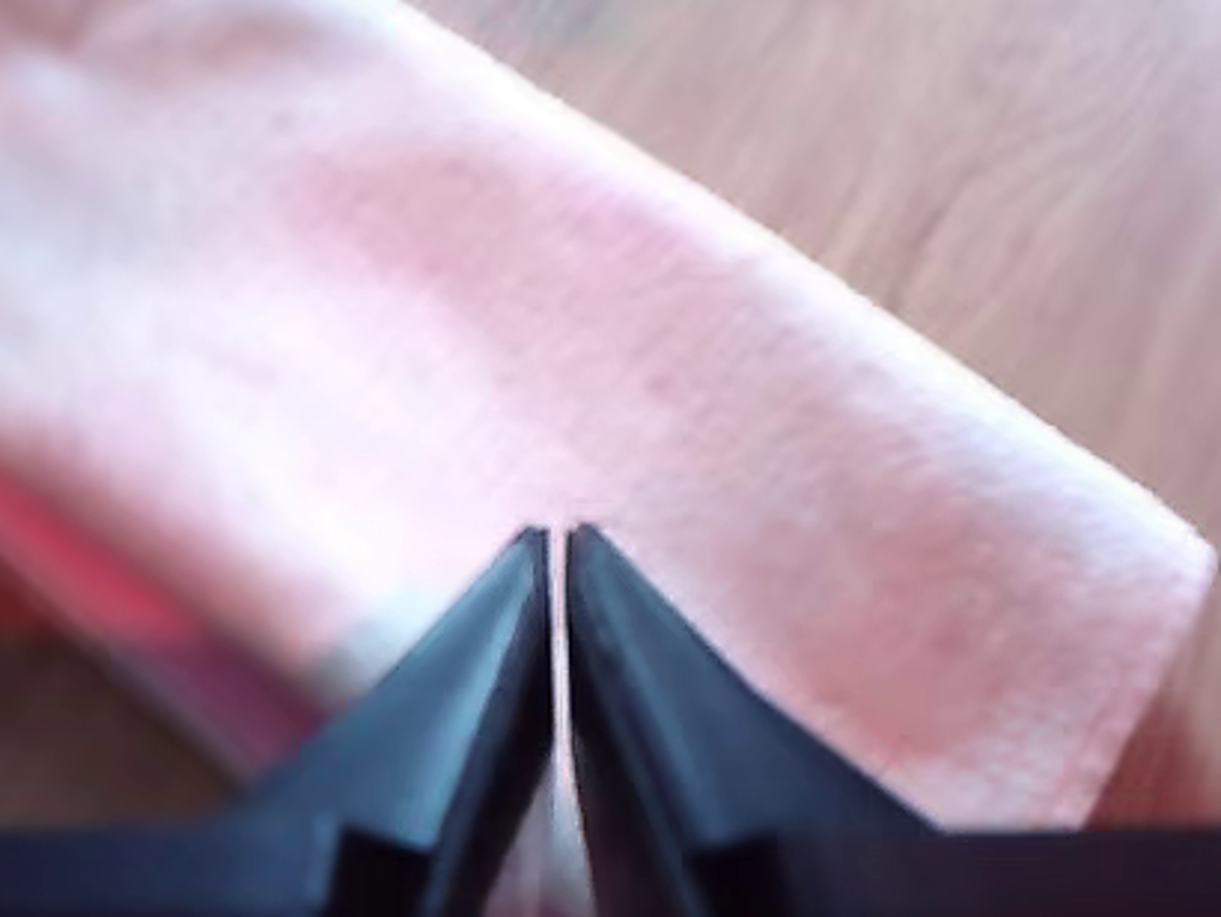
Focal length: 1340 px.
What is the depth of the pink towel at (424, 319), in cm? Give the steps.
Physical size: about 12.4 cm
Edge pixels: (179, 707), (560, 106)
Apparent size = sqrt((560 - 179)^2 + (707 - 106)^2) = 712 px
Depth = focal length * physical size / apparent size = 1340 * 12.4 / 712 = 23.3 cm
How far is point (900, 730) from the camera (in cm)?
19.5
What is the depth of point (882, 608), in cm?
20.2
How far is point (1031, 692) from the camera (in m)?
0.195
